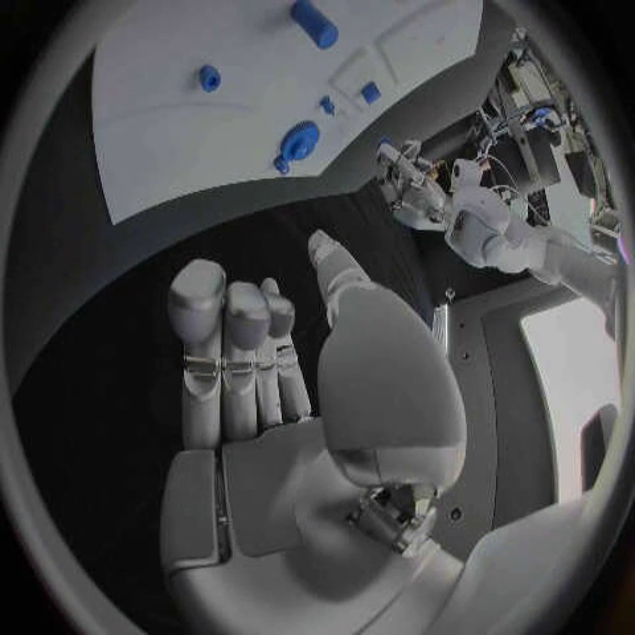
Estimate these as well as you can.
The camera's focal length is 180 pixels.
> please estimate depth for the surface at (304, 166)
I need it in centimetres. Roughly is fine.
~30 centimeters
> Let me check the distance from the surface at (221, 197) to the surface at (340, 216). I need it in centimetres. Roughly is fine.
~125 centimeters
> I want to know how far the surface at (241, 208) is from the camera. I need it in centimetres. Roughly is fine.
~31 centimeters
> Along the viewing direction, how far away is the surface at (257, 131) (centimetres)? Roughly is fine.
~16 centimeters
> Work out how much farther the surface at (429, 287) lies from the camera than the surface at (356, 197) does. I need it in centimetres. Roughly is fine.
~92 centimeters
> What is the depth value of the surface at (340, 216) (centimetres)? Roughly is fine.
~133 centimeters
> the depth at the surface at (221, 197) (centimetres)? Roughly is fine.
~24 centimeters
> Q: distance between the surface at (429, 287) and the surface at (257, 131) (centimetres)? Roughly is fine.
~294 centimeters
